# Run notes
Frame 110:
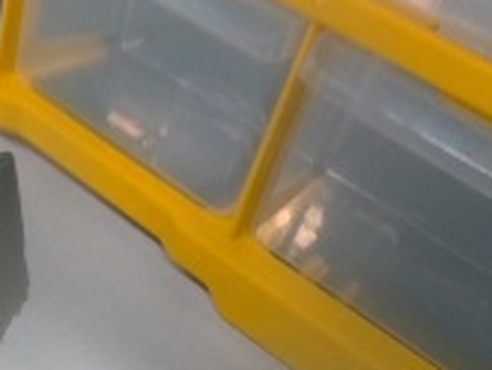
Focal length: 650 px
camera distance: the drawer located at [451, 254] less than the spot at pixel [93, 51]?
Yes.
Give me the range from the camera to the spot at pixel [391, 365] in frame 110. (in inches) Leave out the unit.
7.8
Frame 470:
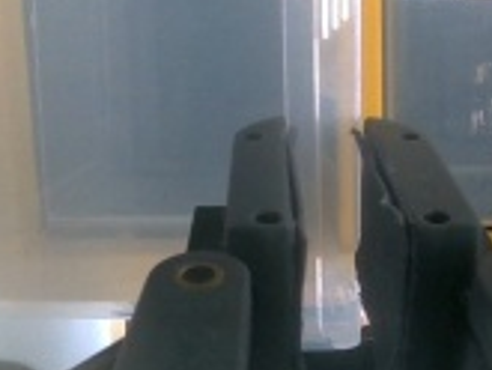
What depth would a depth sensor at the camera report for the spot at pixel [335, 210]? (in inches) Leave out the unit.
4.2
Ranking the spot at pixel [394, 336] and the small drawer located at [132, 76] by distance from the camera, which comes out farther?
small drawer located at [132, 76]
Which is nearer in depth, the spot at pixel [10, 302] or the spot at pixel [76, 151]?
spot at pixel [10, 302]
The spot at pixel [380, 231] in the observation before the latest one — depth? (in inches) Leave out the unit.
7.8
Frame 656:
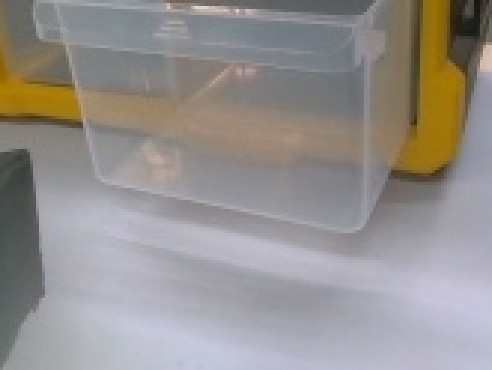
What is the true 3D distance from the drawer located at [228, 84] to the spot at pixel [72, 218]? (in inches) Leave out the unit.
4.5
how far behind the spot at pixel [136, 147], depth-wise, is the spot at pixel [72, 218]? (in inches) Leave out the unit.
1.7
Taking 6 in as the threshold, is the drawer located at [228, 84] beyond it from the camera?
Yes.
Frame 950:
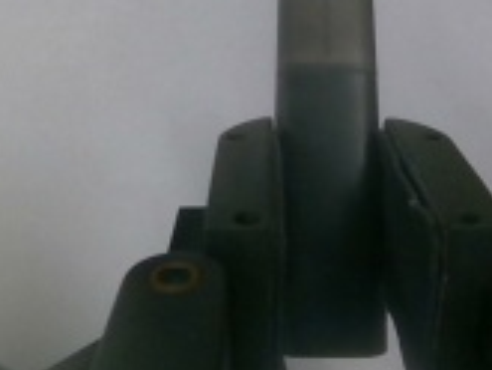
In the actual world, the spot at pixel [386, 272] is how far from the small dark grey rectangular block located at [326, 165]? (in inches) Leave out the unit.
0.6
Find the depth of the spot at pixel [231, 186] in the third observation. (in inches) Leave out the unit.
9.3
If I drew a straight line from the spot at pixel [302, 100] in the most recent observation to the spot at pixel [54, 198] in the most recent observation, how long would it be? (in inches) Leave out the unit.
4.8
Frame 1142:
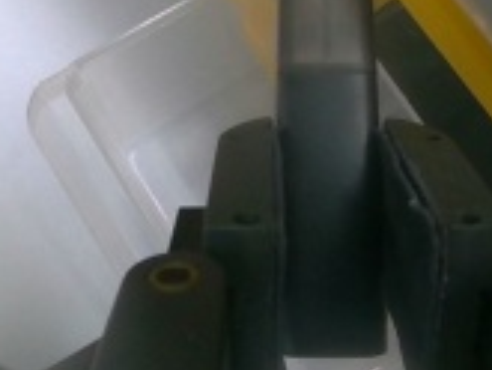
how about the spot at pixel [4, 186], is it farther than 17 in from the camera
No.
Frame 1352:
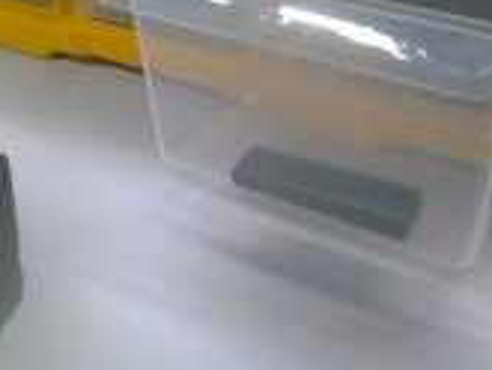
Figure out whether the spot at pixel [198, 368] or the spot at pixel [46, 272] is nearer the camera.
spot at pixel [198, 368]
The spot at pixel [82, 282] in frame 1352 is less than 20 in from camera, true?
Yes.
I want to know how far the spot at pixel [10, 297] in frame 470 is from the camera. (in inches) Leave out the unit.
5.9
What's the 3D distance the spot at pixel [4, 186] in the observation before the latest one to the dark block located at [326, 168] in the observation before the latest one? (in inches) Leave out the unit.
7.2
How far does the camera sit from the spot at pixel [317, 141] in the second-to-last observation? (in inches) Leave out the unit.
3.7
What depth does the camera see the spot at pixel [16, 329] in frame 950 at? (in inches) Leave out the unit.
7.1
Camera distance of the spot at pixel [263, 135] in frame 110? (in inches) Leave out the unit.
8.0
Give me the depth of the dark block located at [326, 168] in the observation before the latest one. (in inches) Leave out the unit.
3.7
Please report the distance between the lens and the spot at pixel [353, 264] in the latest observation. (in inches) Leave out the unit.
8.7
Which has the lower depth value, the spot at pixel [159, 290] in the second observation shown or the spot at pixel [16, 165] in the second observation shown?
spot at pixel [159, 290] in the second observation shown
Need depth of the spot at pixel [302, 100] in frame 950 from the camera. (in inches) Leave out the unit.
3.6
